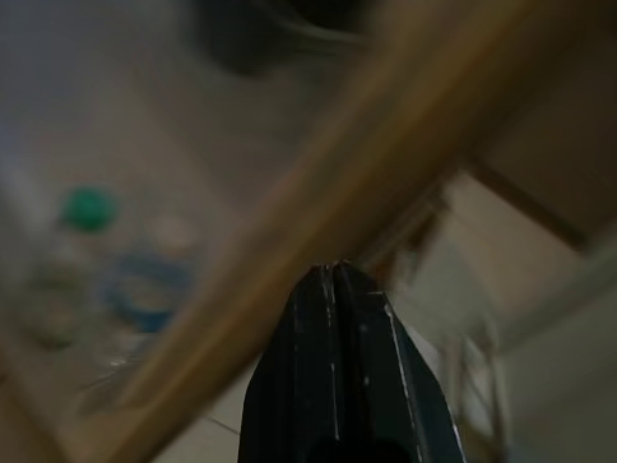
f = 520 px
| point (391, 341) z distance from camera | 7.9 cm. |
| point (365, 281) depth | 9.3 cm. |
| point (295, 355) to point (291, 337) straight line | 0.4 cm. |
| estimated depth of point (244, 457) | 7.2 cm. |
| point (346, 279) distance from lens | 9.4 cm. |
| measured depth of point (291, 337) | 8.1 cm. |
| point (342, 306) range from camera | 8.8 cm. |
